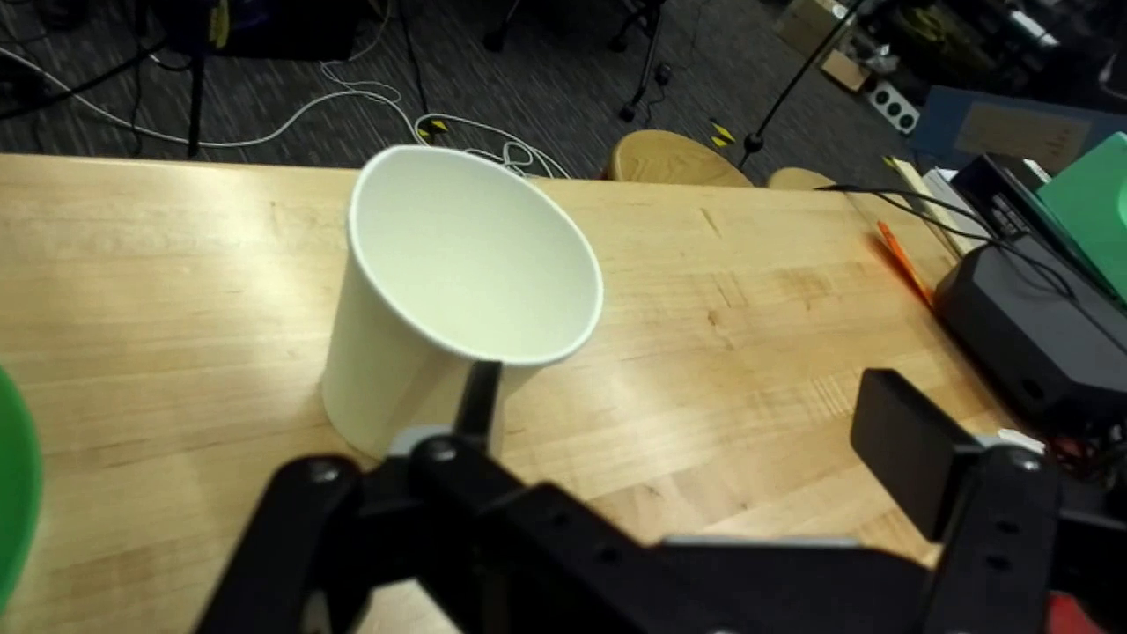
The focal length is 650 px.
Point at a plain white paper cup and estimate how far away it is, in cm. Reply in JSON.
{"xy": [375, 369], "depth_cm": 18.9}
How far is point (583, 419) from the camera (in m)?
0.290
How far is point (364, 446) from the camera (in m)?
0.227
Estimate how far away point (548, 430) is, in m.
0.278
